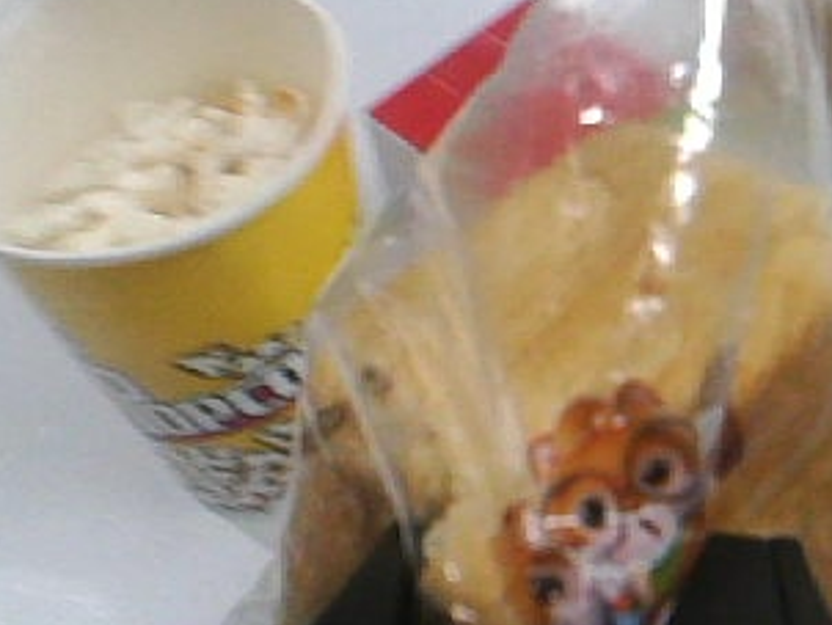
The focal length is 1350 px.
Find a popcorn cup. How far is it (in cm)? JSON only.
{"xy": [188, 315], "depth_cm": 38.5}
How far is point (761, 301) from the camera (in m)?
0.115
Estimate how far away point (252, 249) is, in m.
0.372
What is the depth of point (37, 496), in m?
0.522
